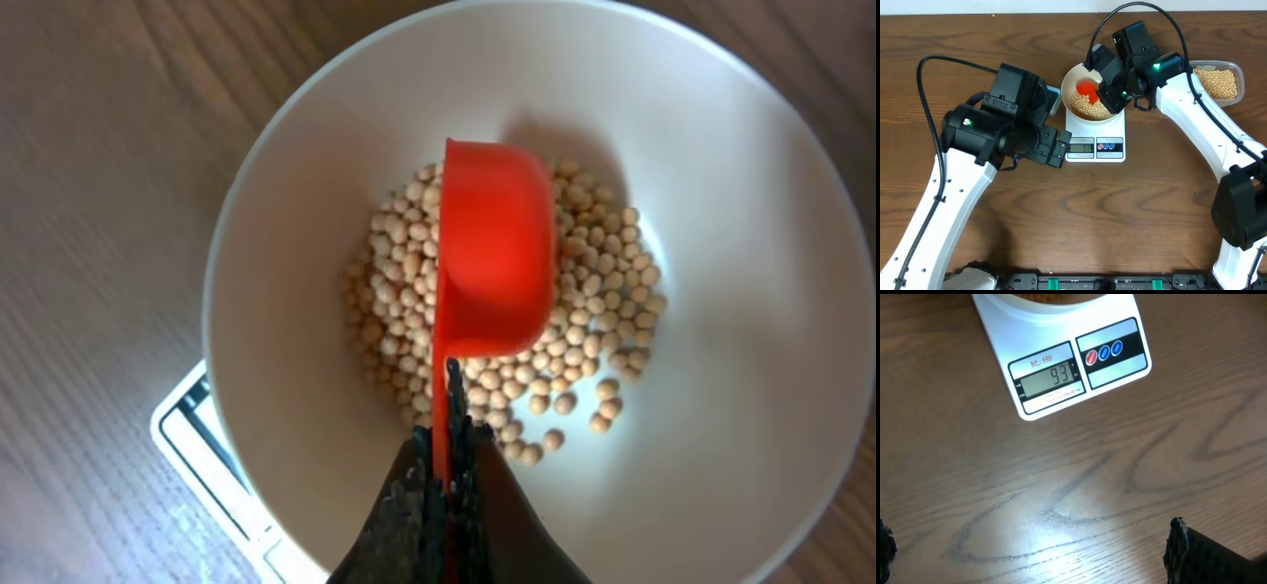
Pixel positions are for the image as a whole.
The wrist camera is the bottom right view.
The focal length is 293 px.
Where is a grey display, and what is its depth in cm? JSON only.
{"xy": [1048, 376], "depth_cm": 29.1}
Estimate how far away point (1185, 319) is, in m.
0.322
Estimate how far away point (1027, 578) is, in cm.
32.5
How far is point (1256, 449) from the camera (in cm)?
34.5
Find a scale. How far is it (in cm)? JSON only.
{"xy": [1079, 367], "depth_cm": 29.5}
